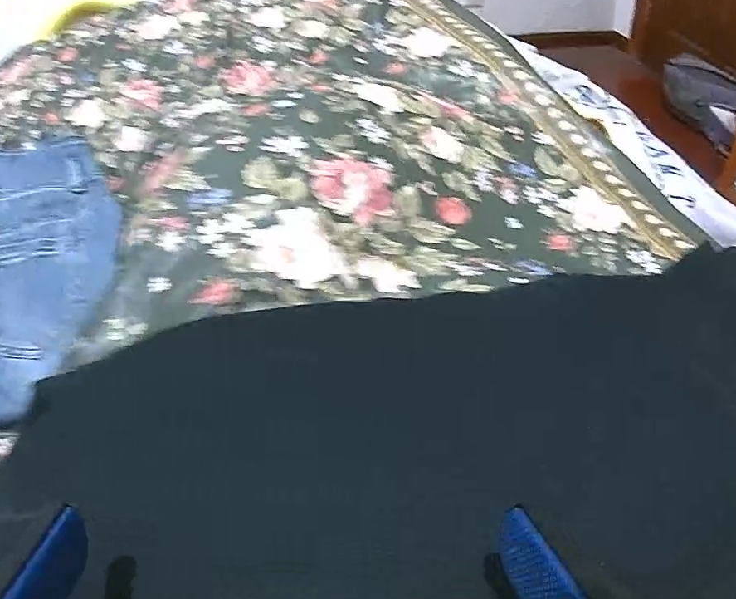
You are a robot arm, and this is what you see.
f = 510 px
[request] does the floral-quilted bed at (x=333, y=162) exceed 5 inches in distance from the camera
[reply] yes
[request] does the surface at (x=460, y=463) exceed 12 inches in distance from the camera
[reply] no
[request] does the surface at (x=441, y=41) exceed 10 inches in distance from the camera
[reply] yes
